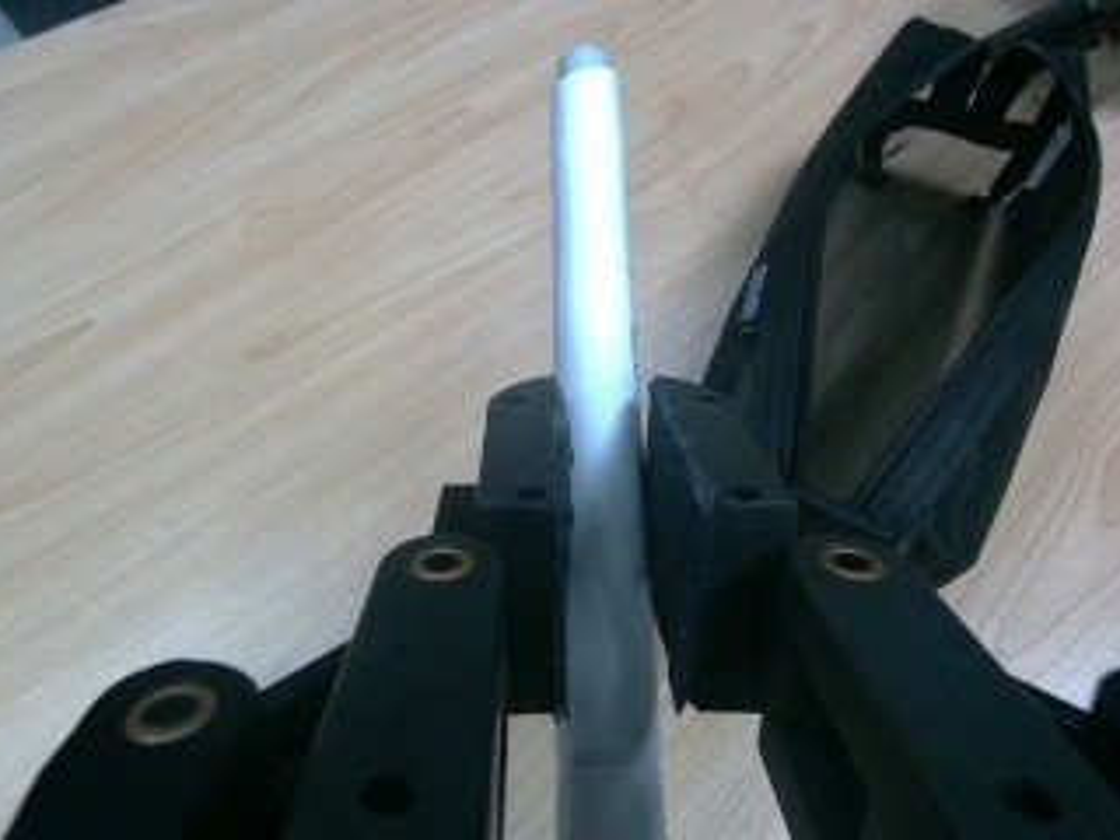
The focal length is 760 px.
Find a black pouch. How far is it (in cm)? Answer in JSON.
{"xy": [880, 365], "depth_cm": 25.4}
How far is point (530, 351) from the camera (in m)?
0.260
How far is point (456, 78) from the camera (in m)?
0.345
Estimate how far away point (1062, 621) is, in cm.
20.8
